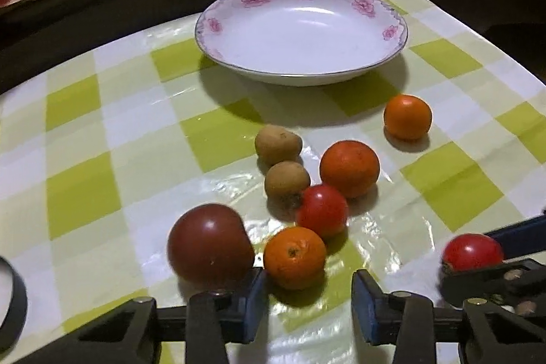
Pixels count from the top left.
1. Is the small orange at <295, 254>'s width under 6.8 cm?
yes
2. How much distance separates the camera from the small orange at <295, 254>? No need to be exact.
16 cm
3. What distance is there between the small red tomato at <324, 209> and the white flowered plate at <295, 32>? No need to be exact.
21 cm
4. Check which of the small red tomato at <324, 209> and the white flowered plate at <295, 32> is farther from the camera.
the white flowered plate
